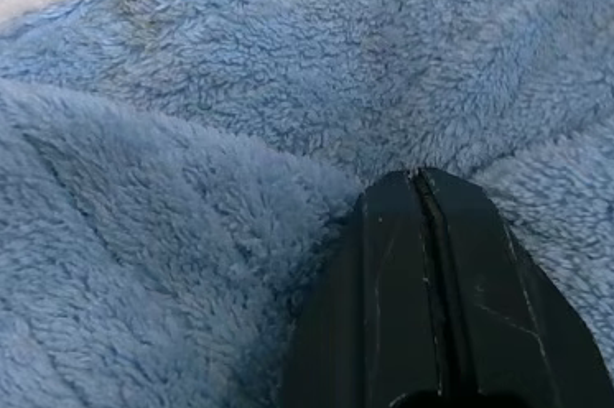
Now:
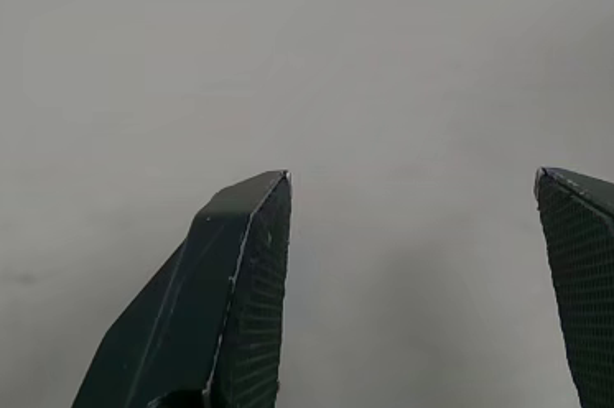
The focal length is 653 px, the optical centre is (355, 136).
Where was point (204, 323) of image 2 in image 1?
on the gripper
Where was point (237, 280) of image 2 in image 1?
on the gripper
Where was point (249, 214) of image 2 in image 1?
on the gripper
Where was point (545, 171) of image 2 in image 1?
on the gripper
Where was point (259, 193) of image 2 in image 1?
on the gripper
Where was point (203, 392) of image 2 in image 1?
on the gripper
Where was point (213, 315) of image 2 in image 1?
on the gripper
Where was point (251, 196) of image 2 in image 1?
on the gripper
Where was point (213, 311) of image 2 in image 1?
on the gripper
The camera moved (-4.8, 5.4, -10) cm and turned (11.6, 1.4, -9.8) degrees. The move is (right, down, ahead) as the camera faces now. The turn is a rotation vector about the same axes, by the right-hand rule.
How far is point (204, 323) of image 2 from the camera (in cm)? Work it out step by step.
Same point in image 1: it moves with the camera, so can't triangulate
Depth ~ 6.4 cm
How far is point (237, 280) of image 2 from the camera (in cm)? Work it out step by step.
Same point in image 1: it moves with the camera, so can't triangulate
Depth ~ 6.9 cm
